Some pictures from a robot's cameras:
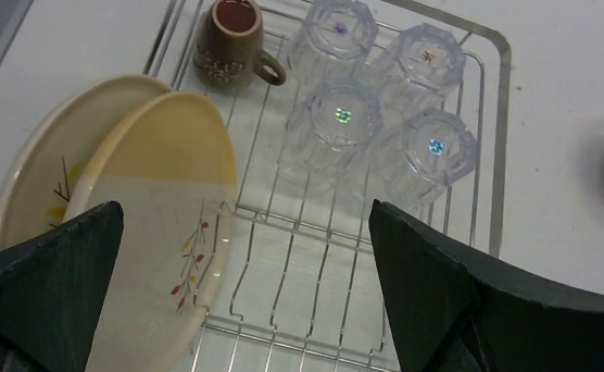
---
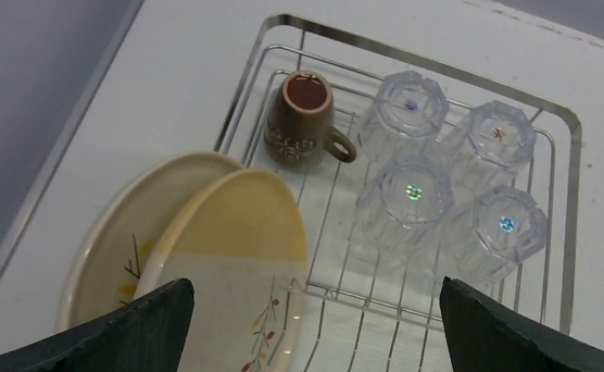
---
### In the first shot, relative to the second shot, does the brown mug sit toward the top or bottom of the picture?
Top

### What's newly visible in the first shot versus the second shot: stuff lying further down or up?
Down

